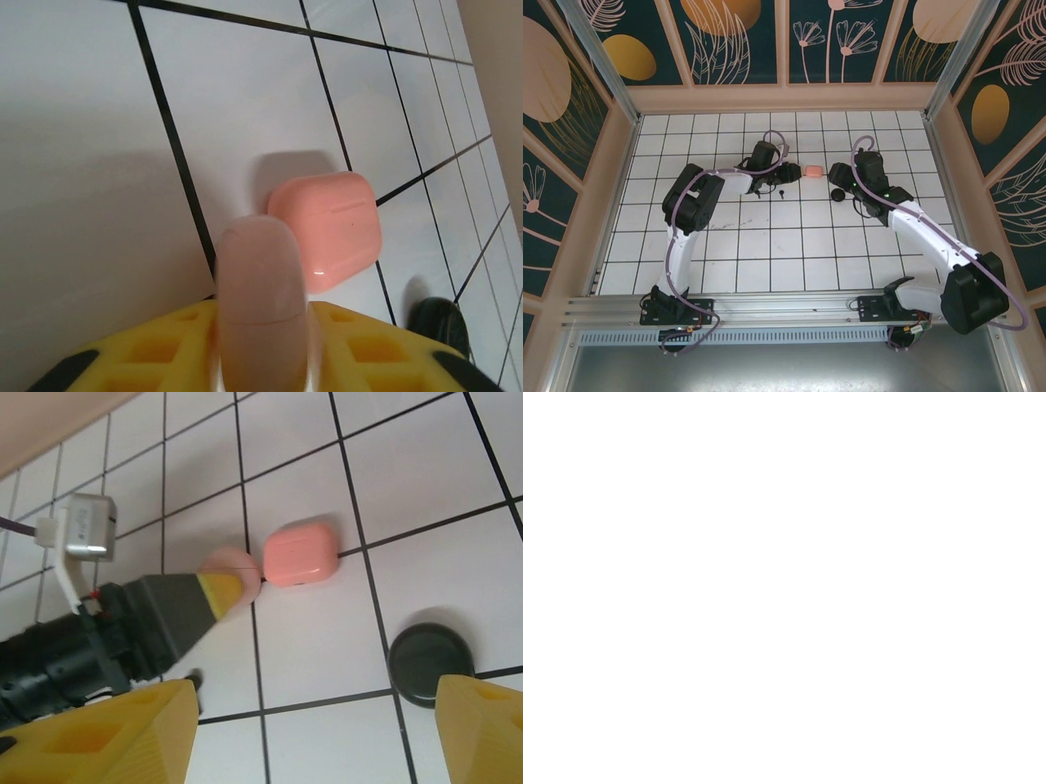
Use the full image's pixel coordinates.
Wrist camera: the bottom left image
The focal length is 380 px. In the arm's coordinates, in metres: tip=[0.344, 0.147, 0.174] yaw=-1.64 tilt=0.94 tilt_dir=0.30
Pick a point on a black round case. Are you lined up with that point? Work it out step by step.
Black round case: pixel (431, 664)
Where the gripper would land if lowered straight down: (438, 704)
Offset right in the picture ≈ 0.001 m
Offset up in the picture ≈ 0.022 m
Picture right, in the arm's axes = (cos(yaw), sin(yaw)) = (cos(-1.64), sin(-1.64)) = (-0.069, -0.998)
Picture up, in the arm's axes = (-sin(yaw), cos(yaw)) = (0.998, -0.069)
Move = offset right × picture right + offset up × picture up = 0.001 × (-0.069, -0.998) + 0.022 × (0.998, -0.069) = (0.022, -0.003) m
Target = tip + move = (0.344, 0.147) + (0.022, -0.003) = (0.366, 0.144) m
Length of the move = √(0.022² + (-0.003)²) = 0.022 m
Lined up (within 0.02 m)? 0.022 ≥ 0.02, so no
